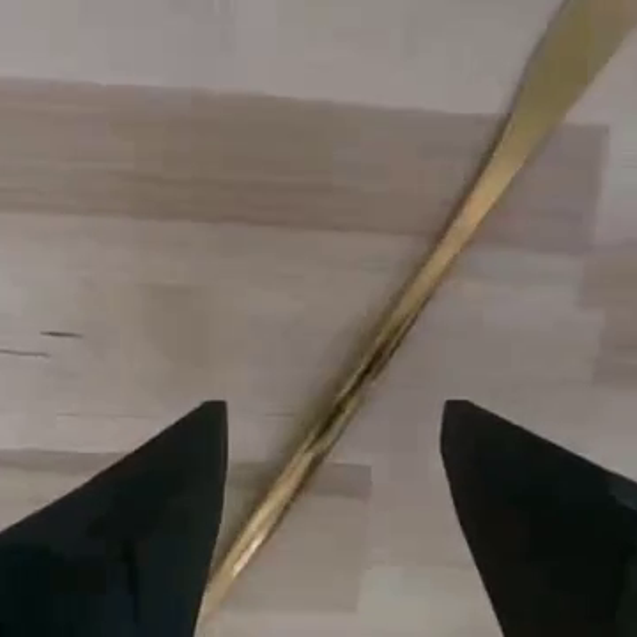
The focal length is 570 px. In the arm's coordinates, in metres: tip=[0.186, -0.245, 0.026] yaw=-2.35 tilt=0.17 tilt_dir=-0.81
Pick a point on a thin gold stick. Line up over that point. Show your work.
Thin gold stick: at (556, 80)
Spot straight below the gripper: (320, 375)
Offset right in the image ≈ 0.053 m
Offset up in the image ≈ 0.069 m
Image right, in the arm's axes = (cos(yaw), sin(yaw)) = (cos(-2.35), sin(-2.35)) = (-0.703, -0.711)
Image up, in the arm's axes = (-sin(yaw), cos(yaw)) = (0.711, -0.703)
Move = offset right × image right + offset up × image up = 0.053 × (-0.703, -0.711) + 0.069 × (0.711, -0.703) = (0.012, -0.086) m
Goal = tip + move = (0.186, -0.245) + (0.012, -0.086) = (0.198, -0.331) m
Distance to move = √(0.012² + (-0.086)²) = 0.087 m
Lined up to begin with (within 0.02 m)? 0.087 ≥ 0.02, so no
